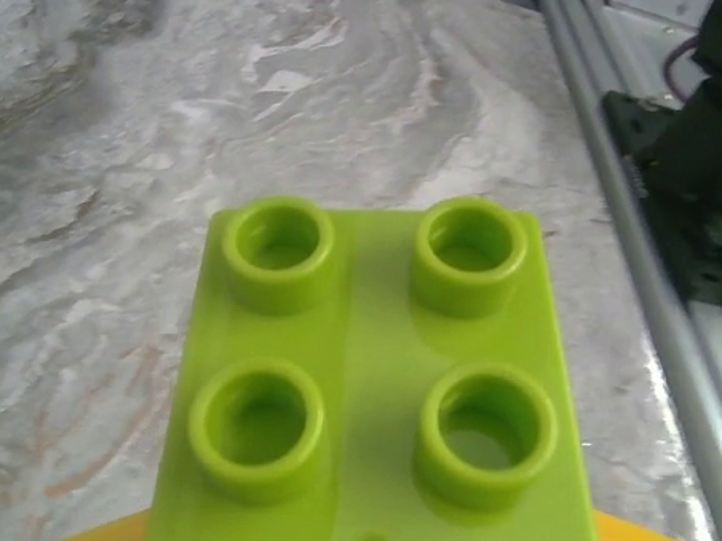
| the spot at pixel 524,141 depth | 40.2 cm |
| distance from the spot at pixel 569,343 to the spot at pixel 374,291 | 25.1 cm |
| the spot at pixel 35,243 depth estimate | 24.4 cm |
| real distance the spot at pixel 684,179 to the spot at pixel 524,141 | 9.9 cm |
| the spot at pixel 657,497 depth value | 24.6 cm |
